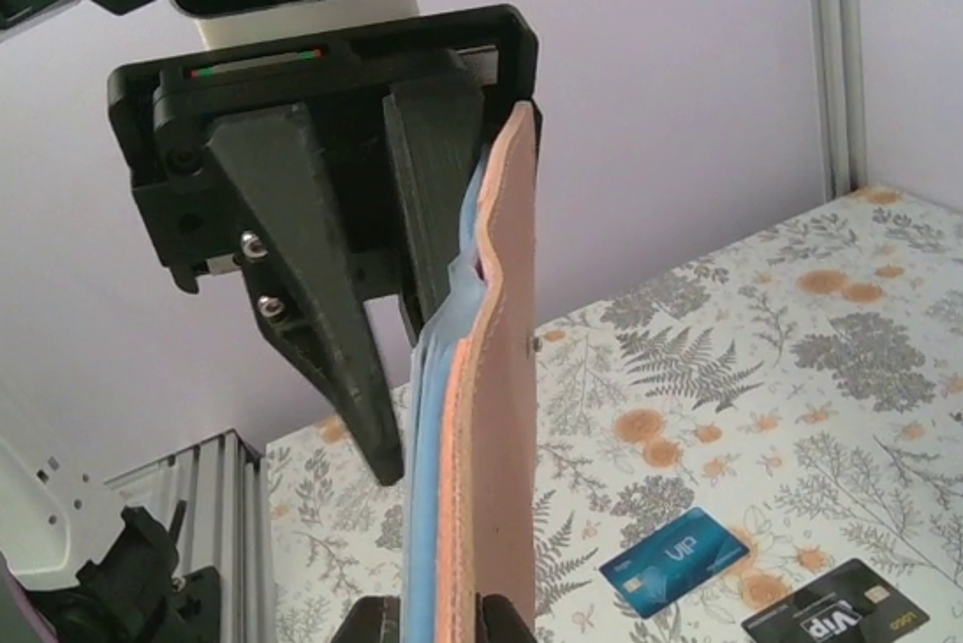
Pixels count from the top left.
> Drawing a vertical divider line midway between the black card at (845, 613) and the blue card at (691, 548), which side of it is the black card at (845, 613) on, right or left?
Right.
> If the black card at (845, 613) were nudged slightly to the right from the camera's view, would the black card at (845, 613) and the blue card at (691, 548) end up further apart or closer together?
Further apart.
